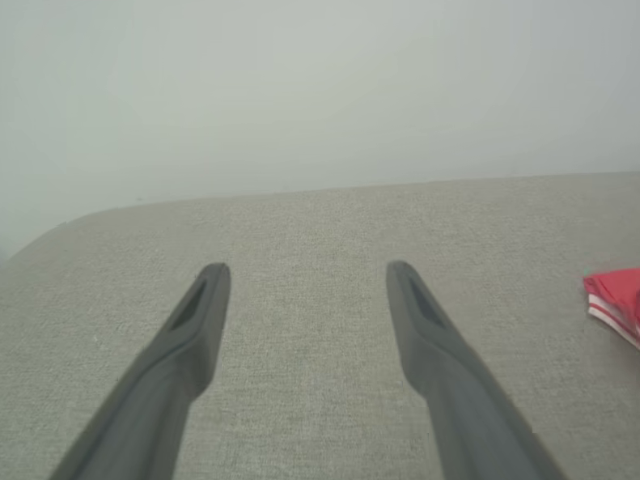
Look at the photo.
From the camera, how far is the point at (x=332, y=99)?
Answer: 0.598 m
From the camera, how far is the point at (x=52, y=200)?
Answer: 0.720 m
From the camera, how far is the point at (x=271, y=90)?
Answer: 0.596 m
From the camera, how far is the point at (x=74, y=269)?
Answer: 0.381 m
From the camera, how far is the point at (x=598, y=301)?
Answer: 0.255 m
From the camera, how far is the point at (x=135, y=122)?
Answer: 0.635 m
